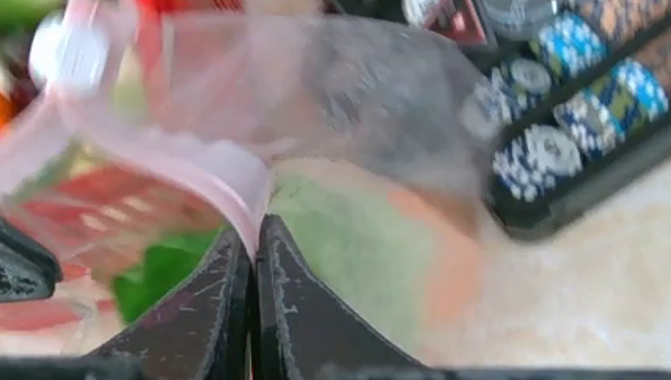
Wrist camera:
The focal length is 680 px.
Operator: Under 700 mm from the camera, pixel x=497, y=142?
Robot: Yes.
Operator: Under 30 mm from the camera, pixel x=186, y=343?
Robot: No.
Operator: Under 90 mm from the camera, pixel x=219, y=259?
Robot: No.
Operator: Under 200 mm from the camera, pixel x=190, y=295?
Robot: Yes.
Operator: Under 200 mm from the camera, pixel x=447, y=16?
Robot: No.
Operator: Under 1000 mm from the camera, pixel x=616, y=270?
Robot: Yes.
